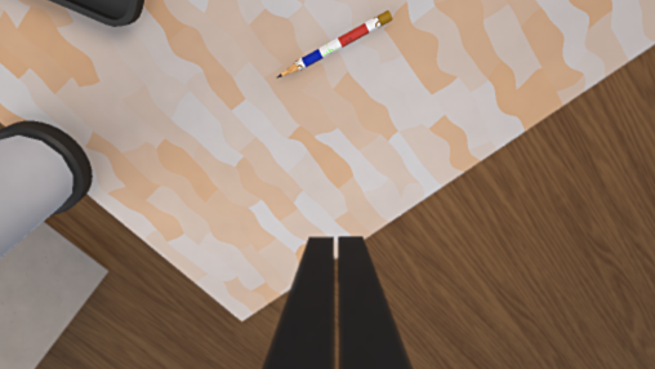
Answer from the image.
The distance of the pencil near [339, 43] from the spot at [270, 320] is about 4.9 feet.
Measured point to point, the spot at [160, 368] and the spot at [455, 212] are 4.5 feet apart.
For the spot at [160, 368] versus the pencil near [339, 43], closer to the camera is the pencil near [339, 43].
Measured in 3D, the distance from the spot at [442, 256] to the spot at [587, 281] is 1.9 feet.
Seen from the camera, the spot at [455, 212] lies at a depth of 4.8 feet.
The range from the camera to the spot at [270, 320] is 5.5 feet.
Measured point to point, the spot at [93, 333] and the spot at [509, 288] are 5.4 feet apart.
